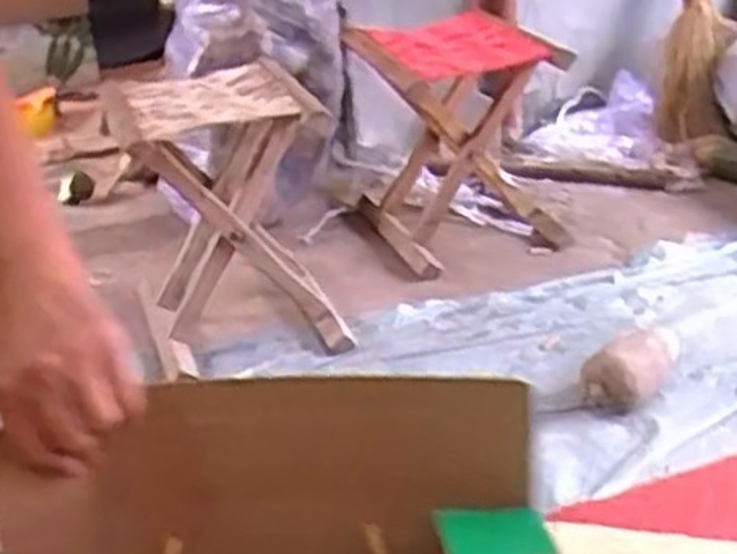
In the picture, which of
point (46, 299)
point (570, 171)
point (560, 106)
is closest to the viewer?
point (46, 299)

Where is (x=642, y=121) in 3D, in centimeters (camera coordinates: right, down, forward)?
(55.6, -31.7, 215.2)

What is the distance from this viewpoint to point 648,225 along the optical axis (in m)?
1.794

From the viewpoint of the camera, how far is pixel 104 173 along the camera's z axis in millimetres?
2308

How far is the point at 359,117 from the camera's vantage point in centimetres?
212.4

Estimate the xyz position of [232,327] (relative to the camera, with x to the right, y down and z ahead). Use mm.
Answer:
(-203, 76, 1629)

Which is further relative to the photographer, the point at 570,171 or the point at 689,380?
the point at 570,171

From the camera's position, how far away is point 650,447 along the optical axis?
118.8 cm

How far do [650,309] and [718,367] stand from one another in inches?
6.82

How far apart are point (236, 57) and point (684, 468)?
3.307 feet

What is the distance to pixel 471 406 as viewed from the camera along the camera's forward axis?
0.664 m

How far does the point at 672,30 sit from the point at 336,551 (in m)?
1.778

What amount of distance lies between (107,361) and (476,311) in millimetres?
958

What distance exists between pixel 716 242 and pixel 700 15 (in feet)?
2.237

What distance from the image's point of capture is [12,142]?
732 millimetres

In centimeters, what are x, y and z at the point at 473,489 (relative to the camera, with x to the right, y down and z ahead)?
(6.8, 13.7, 68.9)

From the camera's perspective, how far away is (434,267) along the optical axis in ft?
5.624

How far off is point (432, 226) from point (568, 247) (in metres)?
0.230

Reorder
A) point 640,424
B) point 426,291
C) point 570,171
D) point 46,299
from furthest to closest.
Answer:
point 570,171 → point 426,291 → point 640,424 → point 46,299

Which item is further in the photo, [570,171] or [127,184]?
[127,184]

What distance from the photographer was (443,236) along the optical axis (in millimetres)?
1784

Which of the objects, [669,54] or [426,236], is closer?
[426,236]

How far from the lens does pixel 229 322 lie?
164.1 cm
